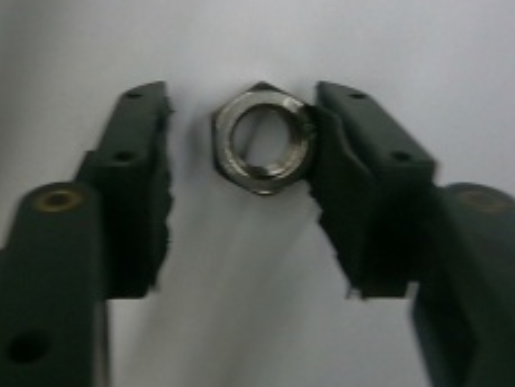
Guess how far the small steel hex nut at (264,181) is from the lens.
Approx. 9.5 cm

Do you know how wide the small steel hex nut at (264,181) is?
Approx. 2.1 cm

